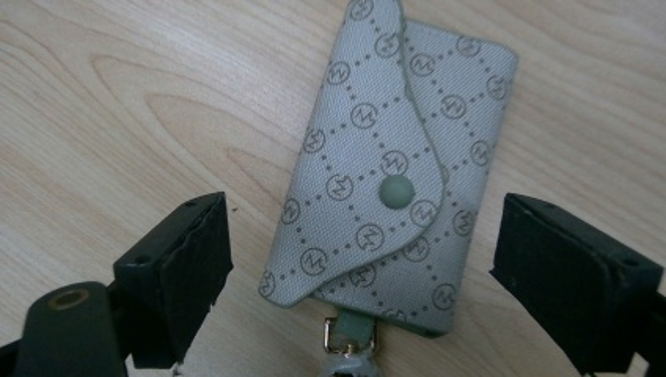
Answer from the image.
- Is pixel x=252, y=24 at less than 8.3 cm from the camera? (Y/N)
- N.
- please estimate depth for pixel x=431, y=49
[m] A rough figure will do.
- 0.12 m, roughly.
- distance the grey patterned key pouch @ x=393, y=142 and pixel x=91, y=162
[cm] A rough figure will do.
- They're about 12 cm apart.
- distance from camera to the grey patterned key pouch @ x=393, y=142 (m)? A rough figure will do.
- Close to 0.11 m.
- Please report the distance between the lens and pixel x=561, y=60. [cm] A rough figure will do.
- I'd estimate 13 cm.
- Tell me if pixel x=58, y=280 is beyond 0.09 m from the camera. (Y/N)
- Y.
